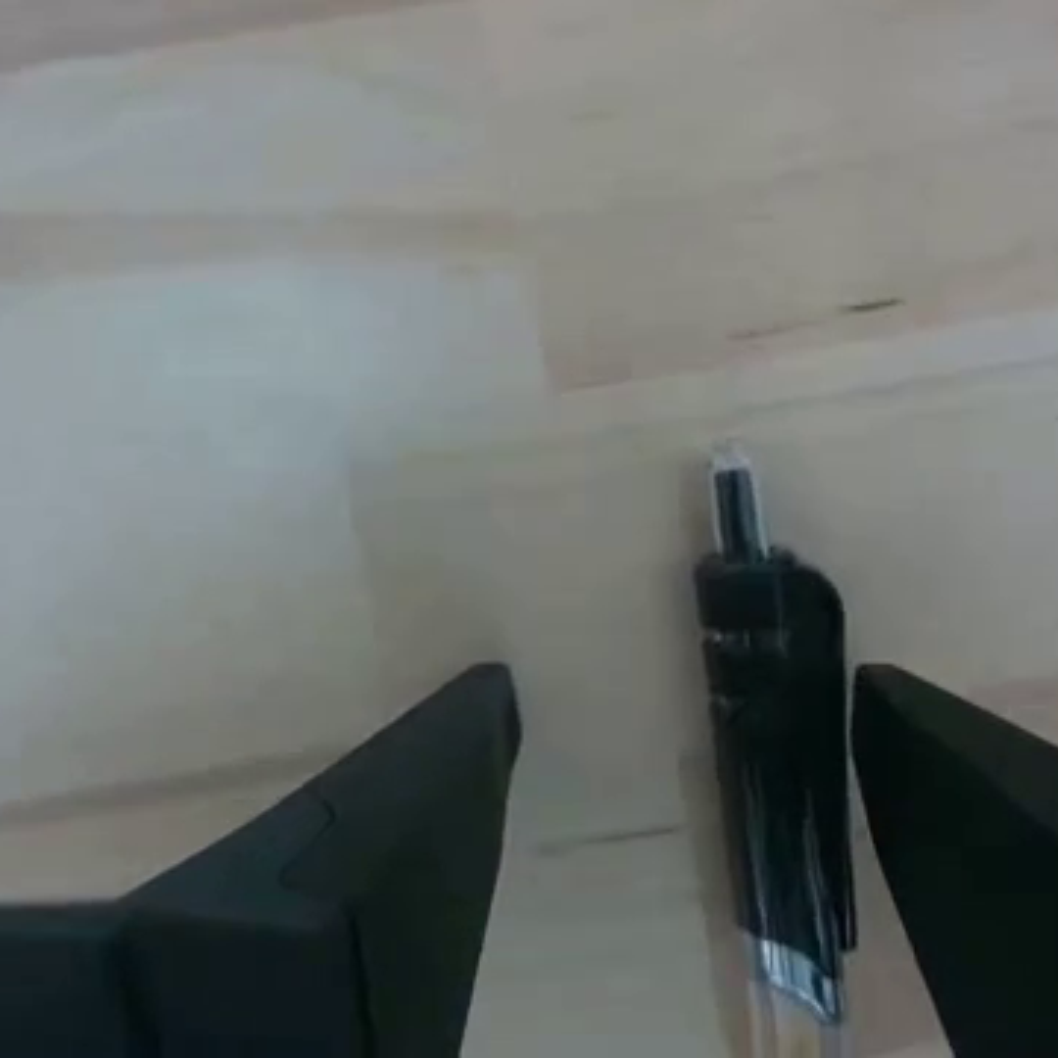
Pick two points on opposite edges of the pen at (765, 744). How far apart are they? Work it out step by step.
Physical span ≈ 1.4 cm
Edge pixels: (717, 750), (845, 735)
Span in pixels = √((845 − 717)² + (750 − 735)²) = 129 px
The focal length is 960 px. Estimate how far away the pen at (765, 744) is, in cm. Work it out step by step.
Depth = focal length × physical span ÷ span in pixels = 960 × 1.4 ÷ 129 = 10.4 cm
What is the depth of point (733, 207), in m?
0.099
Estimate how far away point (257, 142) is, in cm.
9.4
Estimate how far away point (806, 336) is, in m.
0.101
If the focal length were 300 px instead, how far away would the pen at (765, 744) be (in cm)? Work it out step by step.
Depth = focal length × physical span ÷ span in pixels = 300 × 1.4 ÷ 129 = 3.3 cm
